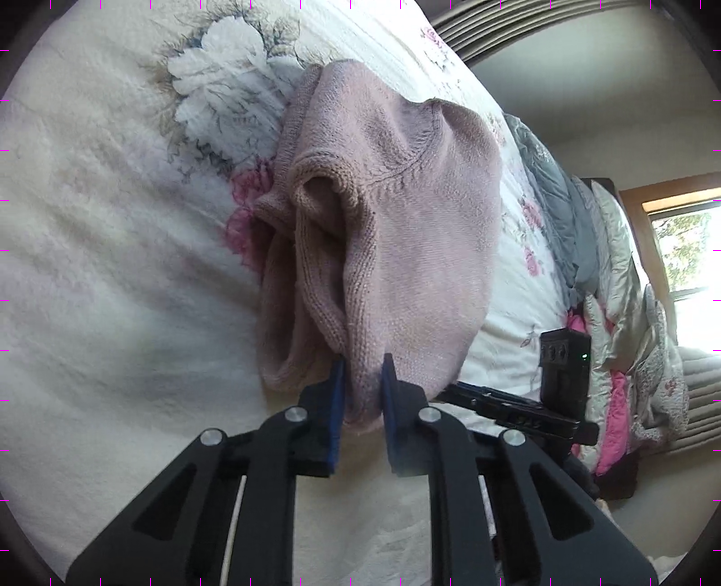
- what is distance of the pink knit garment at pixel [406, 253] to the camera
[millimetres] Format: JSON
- {"value_mm": 163}
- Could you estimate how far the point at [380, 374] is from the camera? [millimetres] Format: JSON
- {"value_mm": 119}
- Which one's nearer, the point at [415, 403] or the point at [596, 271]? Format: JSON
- {"value": "point at [415, 403]"}
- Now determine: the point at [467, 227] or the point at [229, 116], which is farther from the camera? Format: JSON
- {"value": "point at [467, 227]"}
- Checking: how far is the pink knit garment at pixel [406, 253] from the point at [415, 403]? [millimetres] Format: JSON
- {"value_mm": 98}
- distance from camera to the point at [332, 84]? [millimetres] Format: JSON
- {"value_mm": 152}
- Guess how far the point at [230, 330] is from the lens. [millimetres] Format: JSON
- {"value_mm": 143}
